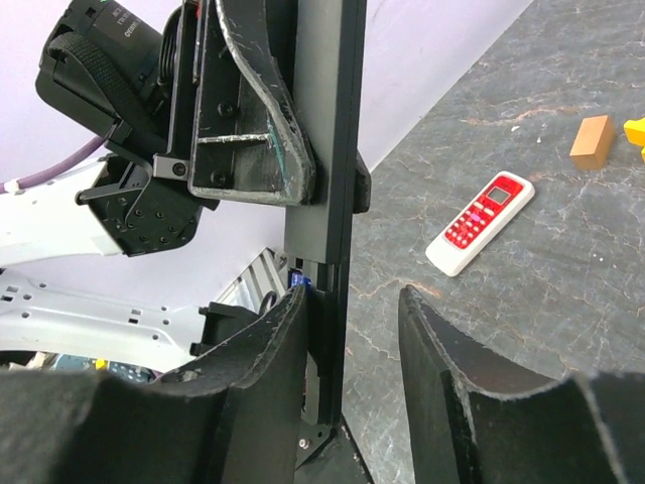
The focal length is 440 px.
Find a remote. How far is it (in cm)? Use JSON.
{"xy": [507, 192], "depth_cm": 47.5}
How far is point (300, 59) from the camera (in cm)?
15.3
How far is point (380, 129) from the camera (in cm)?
76.3
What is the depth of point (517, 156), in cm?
51.7
